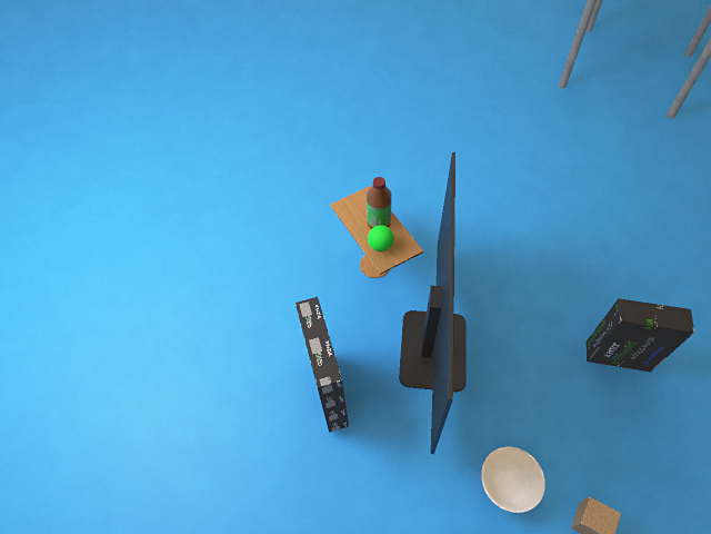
Say the depth of the box near [594, 517].
Around 3.7 ft.
Could you check if the bowl near [512, 480] is closer to the camera than 7 ft? Answer yes or no.
Yes
Depth comparison between pixel [294, 317] and pixel [427, 193]: which is farther?
Pixel [427, 193] is deeper.
How far from the camera would you say the ball near [380, 238] is?
Its depth is about 4.3 ft.
Range to pixel [196, 385]?
Its depth is about 4.5 ft.
Relative to the camera, is pixel [128, 12] farther off than pixel [554, 264]? Answer yes or no.
Yes
